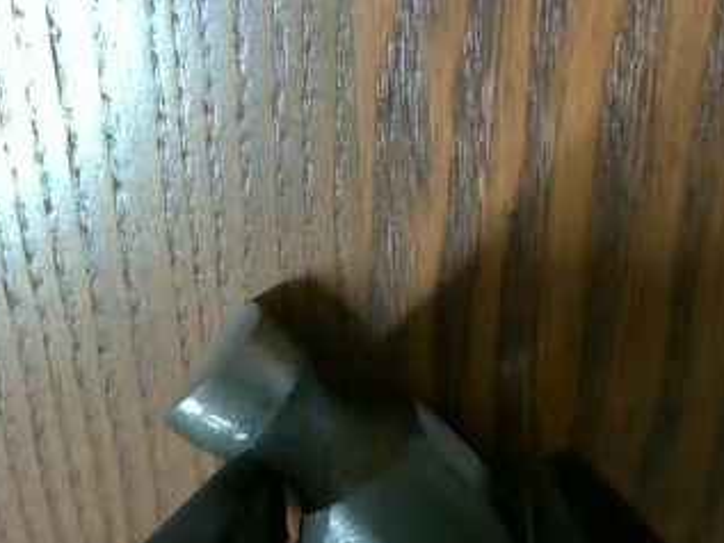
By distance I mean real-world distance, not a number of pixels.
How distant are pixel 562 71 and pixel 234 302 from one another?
4.7 centimetres

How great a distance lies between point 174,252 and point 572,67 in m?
0.051

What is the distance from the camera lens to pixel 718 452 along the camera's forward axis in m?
0.095

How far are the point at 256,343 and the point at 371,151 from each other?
0.087 ft

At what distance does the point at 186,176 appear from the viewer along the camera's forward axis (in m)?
0.086

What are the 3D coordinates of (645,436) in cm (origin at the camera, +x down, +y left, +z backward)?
(2.1, -3.7, -9.5)

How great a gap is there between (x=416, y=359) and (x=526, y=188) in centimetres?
2.6

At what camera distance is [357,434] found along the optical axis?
0.088 m

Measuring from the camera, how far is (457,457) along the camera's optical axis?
0.093m

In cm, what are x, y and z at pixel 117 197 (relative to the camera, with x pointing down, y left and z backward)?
(-0.9, 2.8, -8.8)

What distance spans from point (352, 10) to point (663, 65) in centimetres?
3.3

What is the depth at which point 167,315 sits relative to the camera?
94mm

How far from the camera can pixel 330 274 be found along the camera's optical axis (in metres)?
0.090

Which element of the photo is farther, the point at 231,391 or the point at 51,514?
the point at 51,514

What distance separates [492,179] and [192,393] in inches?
1.71

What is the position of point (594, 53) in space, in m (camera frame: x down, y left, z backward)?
(-0.023, -0.025, -0.076)

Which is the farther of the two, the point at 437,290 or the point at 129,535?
the point at 129,535

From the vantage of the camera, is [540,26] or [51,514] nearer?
[540,26]

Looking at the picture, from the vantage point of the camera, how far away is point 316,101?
8.1 cm

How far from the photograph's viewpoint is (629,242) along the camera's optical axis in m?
0.084

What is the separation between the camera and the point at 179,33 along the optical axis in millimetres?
79
